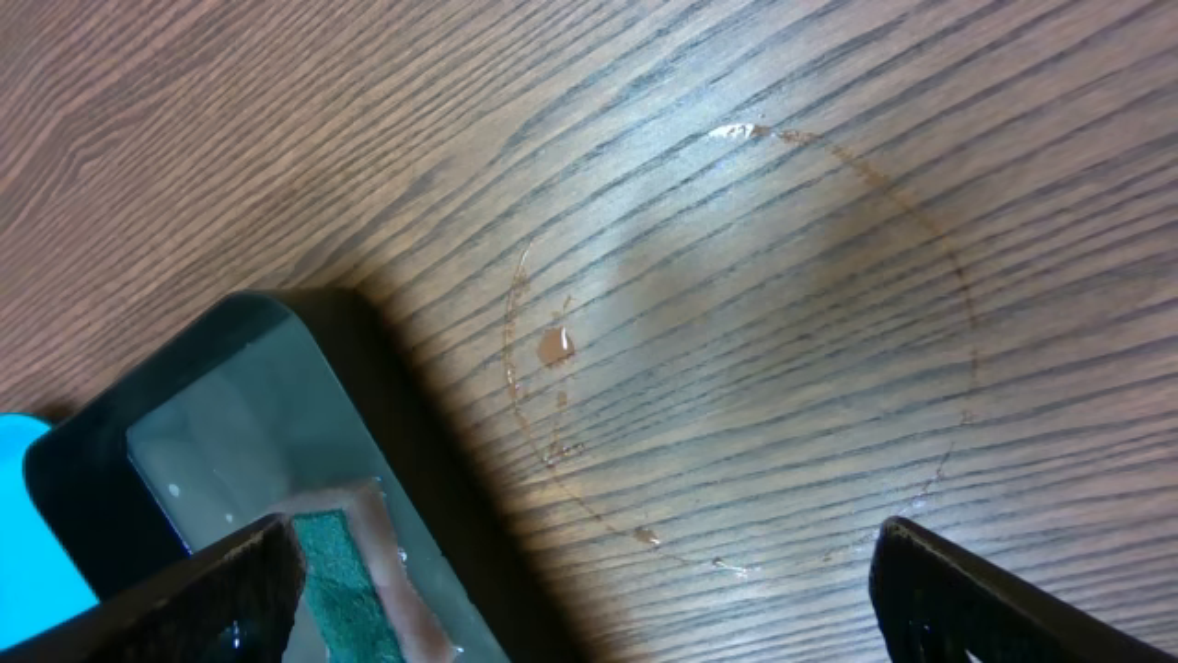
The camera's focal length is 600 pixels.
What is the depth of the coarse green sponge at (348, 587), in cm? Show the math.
True span ≈ 2.8 cm
Opposite edges: (308, 604), (370, 579)
Apparent span = √((370 - 308)² + (604 - 579)²) = 67 px
Distance = focal length · true span / apparent span = 600 · 2.8 / 67 = 25.1 cm
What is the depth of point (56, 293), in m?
0.28
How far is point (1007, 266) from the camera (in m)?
0.17
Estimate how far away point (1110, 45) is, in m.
0.15
